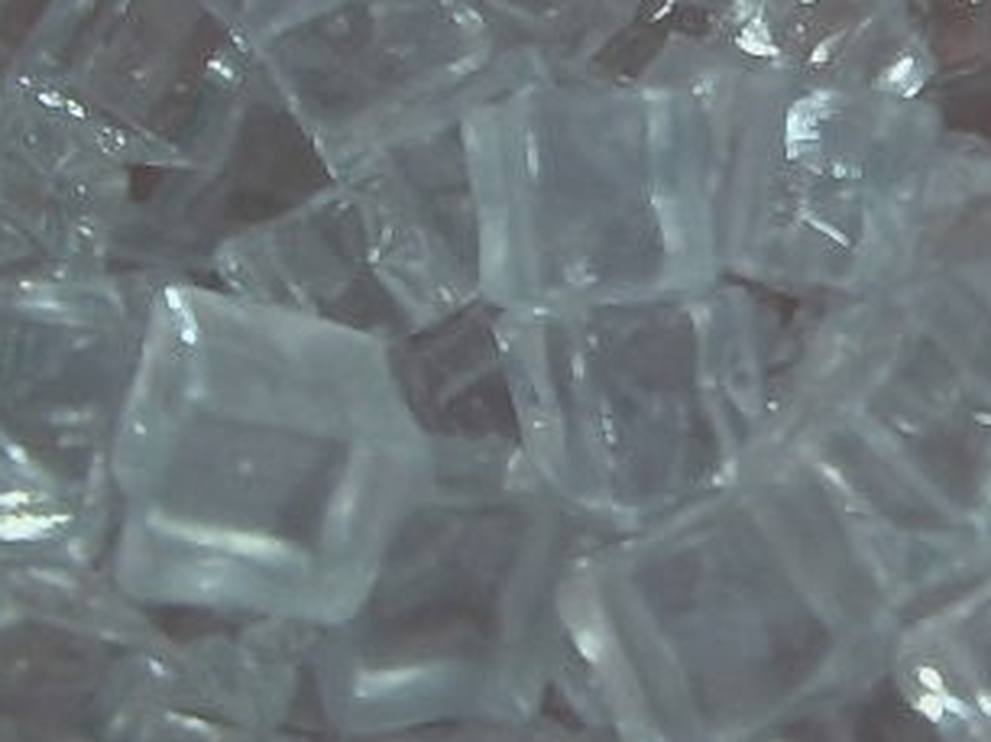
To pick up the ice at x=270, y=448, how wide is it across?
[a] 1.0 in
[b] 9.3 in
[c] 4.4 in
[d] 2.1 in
[a]

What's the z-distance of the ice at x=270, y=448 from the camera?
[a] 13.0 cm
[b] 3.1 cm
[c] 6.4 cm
[a]

